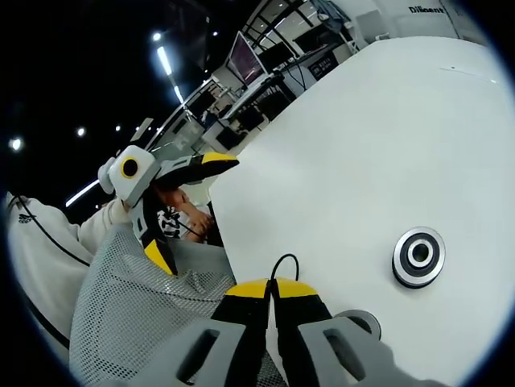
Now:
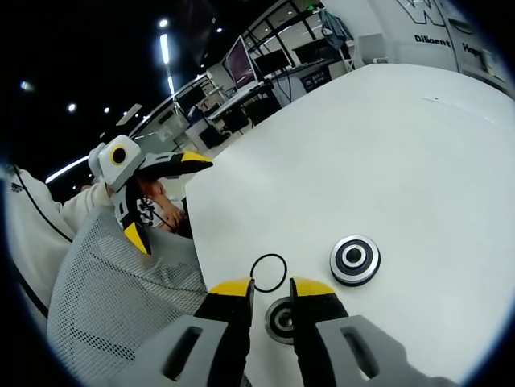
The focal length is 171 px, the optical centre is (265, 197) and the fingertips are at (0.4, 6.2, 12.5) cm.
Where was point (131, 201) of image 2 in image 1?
[150, 216]
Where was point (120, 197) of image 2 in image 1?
[137, 212]
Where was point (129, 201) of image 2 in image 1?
[147, 215]
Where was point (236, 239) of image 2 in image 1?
[274, 243]
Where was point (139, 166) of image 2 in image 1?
[155, 176]
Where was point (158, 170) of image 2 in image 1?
[177, 177]
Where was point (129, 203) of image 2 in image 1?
[148, 218]
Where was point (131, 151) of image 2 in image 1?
[144, 162]
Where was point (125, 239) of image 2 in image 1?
[147, 258]
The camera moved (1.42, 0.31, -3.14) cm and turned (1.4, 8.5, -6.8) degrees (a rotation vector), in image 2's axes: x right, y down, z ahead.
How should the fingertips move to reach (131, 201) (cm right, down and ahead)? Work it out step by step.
In image 1: (150, 216)
Lens distortion: too large to triangulate
Depth ≈ 19.6 cm
Right of the camera ≈ -19.8 cm
Down from the camera ≈ 0.6 cm
Offset = (right, down, depth) − fingertips = (-19.8, 0.6, 19.6) − (0.4, 6.2, 12.5) = (-20.2, -5.6, 7.1) cm
Would the fingertips close on that exact spot? no
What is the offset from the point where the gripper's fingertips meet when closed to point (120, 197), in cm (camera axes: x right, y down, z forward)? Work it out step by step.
In image 1: (137, 212)
Lens distortion: too large to triangulate
Depth ≈ 18.5 cm
Right of the camera ≈ -21.5 cm
Down from the camera ≈ -0.1 cm
Offset = (right, down, depth) − fingertips = (-21.5, -0.1, 18.5) − (0.4, 6.2, 12.5) = (-21.9, -6.3, 6.0) cm
Would the fingertips close on that exact spot? no
